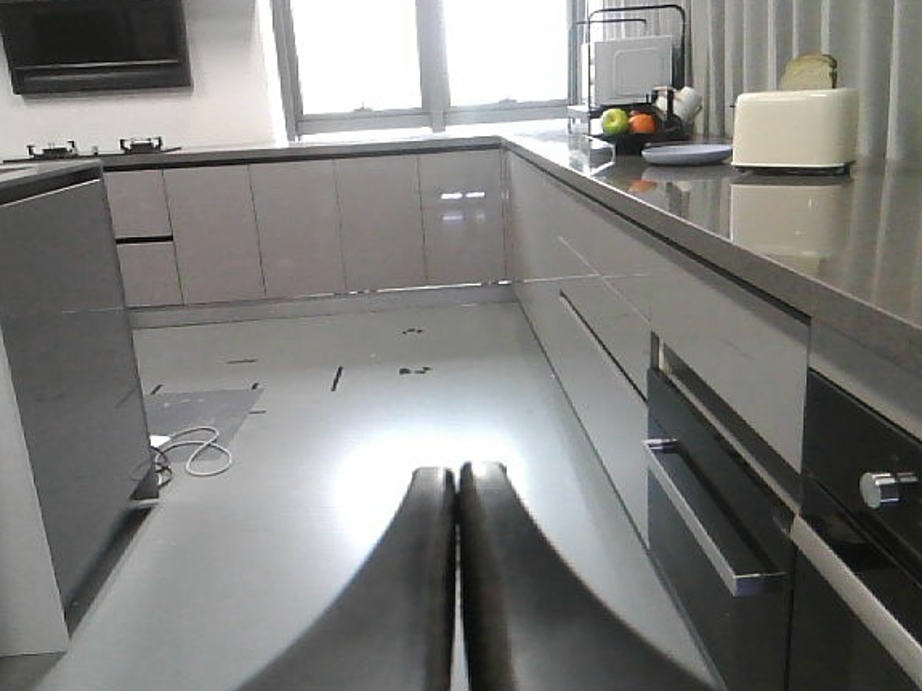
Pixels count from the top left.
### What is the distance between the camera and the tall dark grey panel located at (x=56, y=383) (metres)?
1.645 metres.

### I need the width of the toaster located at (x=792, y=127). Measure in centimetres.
13.7 centimetres.

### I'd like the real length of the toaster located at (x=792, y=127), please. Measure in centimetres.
22.6 centimetres.

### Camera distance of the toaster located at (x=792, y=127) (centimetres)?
149.0 centimetres.

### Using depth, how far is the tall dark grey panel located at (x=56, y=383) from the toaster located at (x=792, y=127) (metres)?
1.536 metres.

